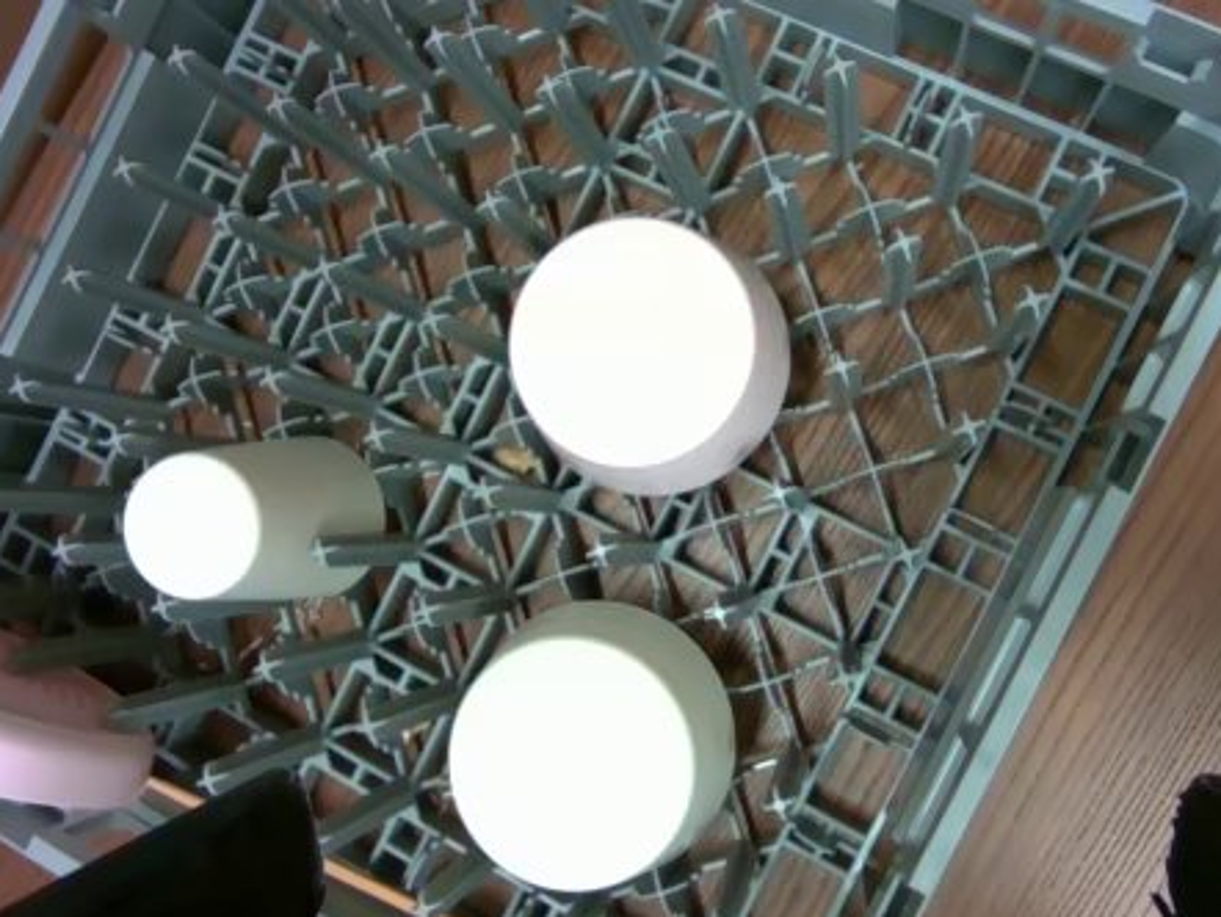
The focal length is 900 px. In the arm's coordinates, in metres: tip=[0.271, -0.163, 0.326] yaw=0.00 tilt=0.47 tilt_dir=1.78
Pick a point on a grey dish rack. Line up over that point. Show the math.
Grey dish rack: at (998, 180)
Going straight down, the gripper lands at: (814, 588)
Offset right in the picture ≈ 0.084 m
Offset up in the picture ≈ 0.191 m
Picture right, in the arm's axes = (cos(yaw), sin(yaw)) = (cos(0.00), sin(0.00)) = (1.000, 0.000)
Picture up, in the arm's axes = (-sin(yaw), cos(yaw)) = (0.000, 1.000)
Move = offset right × picture right + offset up × picture up = 0.084 × (1.000, 0.000) + 0.191 × (0.000, 1.000) = (0.084, 0.191) m
Target = tip + move = (0.271, -0.163) + (0.084, 0.191) = (0.355, 0.028) m
Length of the move = √(0.084² + 0.191²) = 0.209 m
Lined up already (within 0.02 m)? 0.209 ≥ 0.02, so no
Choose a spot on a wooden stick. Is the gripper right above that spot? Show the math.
Wooden stick: at (352, 879)
Going straight down, the gripper lands at: (814, 588)
Offset right in the picture ≈ -0.214 m
Offset up in the picture ≈ -0.140 m
Picture right, in the arm's axes = (cos(yaw), sin(yaw)) = (cos(0.00), sin(0.00)) = (1.000, 0.000)
Picture up, in the arm's axes = (-sin(yaw), cos(yaw)) = (0.000, 1.000)
Move = offset right × picture right + offset up × picture up = -0.214 × (1.000, 0.000) + (-0.140) × (0.000, 1.000) = (-0.214, -0.140) m
Target = tip + move = (0.271, -0.163) + (-0.214, -0.140) = (0.057, -0.303) m
Length of the move = √((-0.214)² + (-0.140)²) = 0.256 m
Lined up (within 0.02 m)? 0.256 ≥ 0.02, so no
